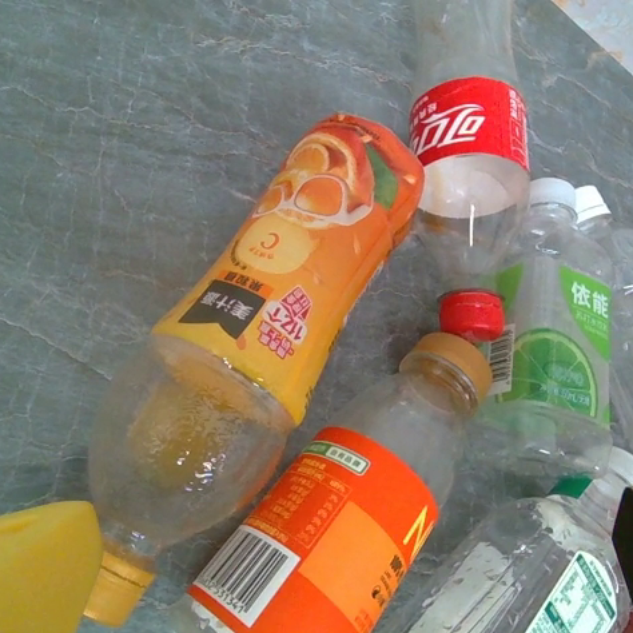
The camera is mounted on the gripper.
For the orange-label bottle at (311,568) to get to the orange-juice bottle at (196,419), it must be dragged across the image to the left.
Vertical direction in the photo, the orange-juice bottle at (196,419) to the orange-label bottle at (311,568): down.
